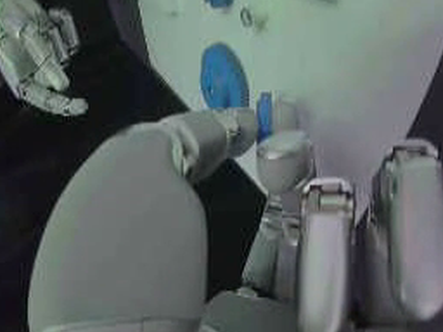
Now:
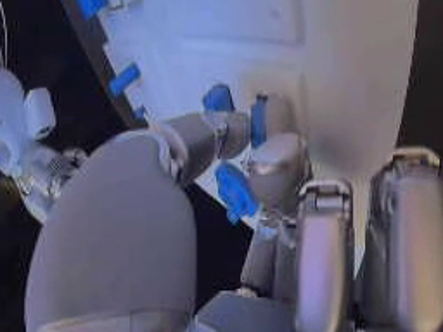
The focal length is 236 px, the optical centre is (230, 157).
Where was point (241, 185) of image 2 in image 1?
[231, 71]
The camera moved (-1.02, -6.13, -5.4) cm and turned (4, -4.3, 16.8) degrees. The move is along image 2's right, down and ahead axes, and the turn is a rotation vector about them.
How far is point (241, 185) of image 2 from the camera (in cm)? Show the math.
In image 1: (231, 71)
Lens distortion: too large to triangulate
Depth by eye ≈ 22.6 cm
